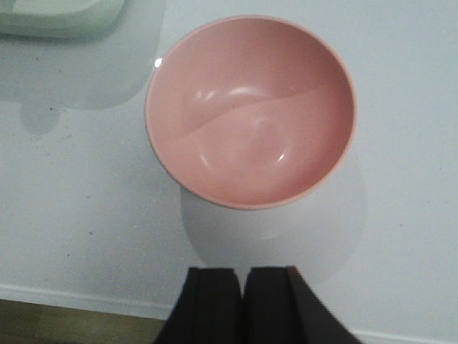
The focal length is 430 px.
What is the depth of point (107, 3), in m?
0.31
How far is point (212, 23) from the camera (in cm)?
29.8
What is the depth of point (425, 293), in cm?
29.3
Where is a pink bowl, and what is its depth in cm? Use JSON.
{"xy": [249, 109], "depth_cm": 32.6}
